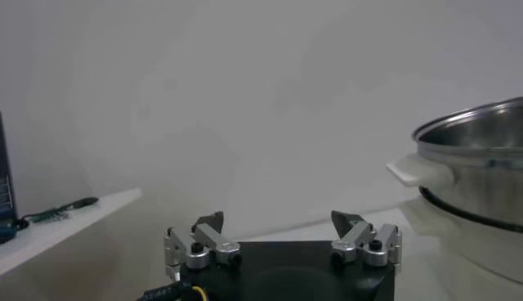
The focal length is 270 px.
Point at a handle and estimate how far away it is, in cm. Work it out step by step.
Position in the image: (417, 172)
Edges: (387, 169), (452, 172)
Size in the image = √((452 - 387)² + (172 - 169)²) = 65 px
True size ≈ 7.4 cm
Depth = focal length × true size / size in the image = 270 × 7.4 / 65 = 30.7 cm
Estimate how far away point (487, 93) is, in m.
0.575
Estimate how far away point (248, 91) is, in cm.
64.1
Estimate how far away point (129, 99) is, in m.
0.684
